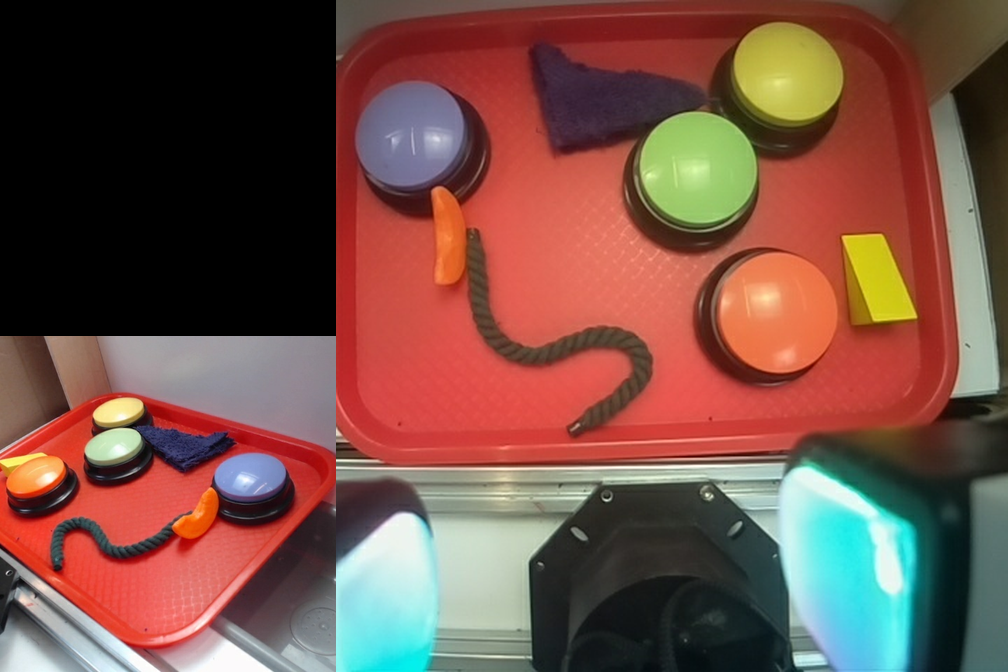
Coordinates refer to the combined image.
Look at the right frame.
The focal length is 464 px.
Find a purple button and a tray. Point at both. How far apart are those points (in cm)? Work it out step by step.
Purple button: at (416, 133), depth ≈ 27.3 cm
Tray: at (397, 420), depth ≈ 29.2 cm
Difference in the image plane ≈ 17.8 cm
Depth difference = 29.2 - 27.3 = 1.9 cm
Total distance = √(difference in the image plane² + depth difference²) = √(17.8² + 1.9²) = 17.9 cm
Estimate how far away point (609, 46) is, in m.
0.309
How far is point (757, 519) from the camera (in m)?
0.283
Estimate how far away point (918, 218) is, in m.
0.300
